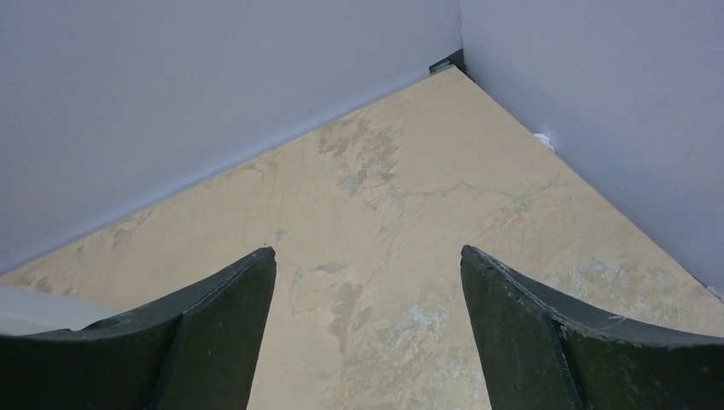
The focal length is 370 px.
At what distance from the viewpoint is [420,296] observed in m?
0.365

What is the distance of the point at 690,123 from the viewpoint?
0.917 ft

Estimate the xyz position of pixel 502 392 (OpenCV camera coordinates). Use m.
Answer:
(0.038, 0.052, 0.105)

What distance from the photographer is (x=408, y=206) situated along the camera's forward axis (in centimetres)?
43.9

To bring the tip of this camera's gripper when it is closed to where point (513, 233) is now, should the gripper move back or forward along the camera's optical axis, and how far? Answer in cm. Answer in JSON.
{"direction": "forward", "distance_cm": 23.1}

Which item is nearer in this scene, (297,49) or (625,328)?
(625,328)

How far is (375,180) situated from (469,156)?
12.2 cm

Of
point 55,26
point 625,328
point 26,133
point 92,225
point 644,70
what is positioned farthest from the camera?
point 92,225

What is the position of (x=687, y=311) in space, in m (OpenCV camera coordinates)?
(0.255, 0.081, 0.293)

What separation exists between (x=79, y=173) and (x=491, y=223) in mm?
593

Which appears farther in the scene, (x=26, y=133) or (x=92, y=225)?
(x=92, y=225)

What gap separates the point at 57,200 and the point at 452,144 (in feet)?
1.982

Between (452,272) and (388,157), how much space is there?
0.196 m

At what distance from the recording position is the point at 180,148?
576mm

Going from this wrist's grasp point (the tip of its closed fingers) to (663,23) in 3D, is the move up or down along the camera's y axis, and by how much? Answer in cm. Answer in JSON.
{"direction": "up", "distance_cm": 16.1}

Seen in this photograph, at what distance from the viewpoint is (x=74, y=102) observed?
488 millimetres

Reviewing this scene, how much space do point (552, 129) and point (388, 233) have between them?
0.813ft

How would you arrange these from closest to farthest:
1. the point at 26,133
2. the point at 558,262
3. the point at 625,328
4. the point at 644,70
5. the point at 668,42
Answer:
1. the point at 625,328
2. the point at 668,42
3. the point at 644,70
4. the point at 558,262
5. the point at 26,133

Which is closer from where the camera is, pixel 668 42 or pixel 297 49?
pixel 668 42

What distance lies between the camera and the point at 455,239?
39.3cm

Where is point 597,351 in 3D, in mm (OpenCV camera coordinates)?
(39, 24, 63)

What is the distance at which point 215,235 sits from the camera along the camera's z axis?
1.651 ft

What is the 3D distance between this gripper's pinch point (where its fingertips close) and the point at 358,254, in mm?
271

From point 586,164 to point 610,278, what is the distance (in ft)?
0.506

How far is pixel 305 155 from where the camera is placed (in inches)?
21.82

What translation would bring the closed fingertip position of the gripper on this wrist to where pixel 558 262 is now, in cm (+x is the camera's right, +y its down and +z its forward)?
(18.0, 2.3, 19.8)

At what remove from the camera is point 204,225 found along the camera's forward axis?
0.521m
